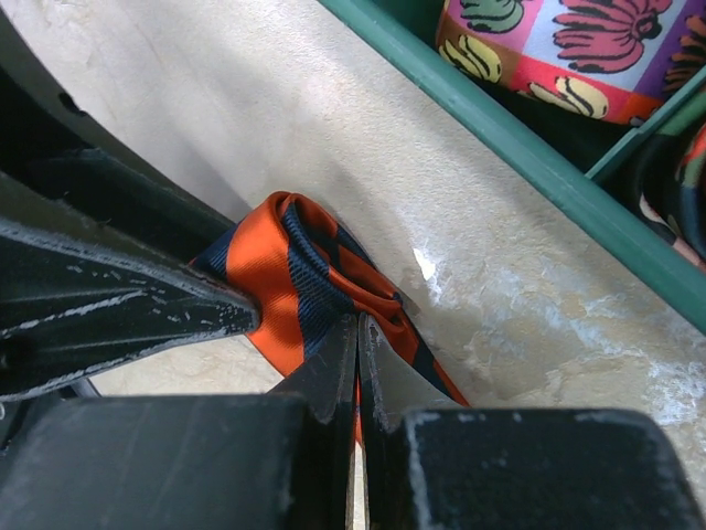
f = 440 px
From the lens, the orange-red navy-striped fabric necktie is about 5.1 in away.
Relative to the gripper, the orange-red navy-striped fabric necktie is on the left.
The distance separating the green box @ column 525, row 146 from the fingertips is 3.9 in.
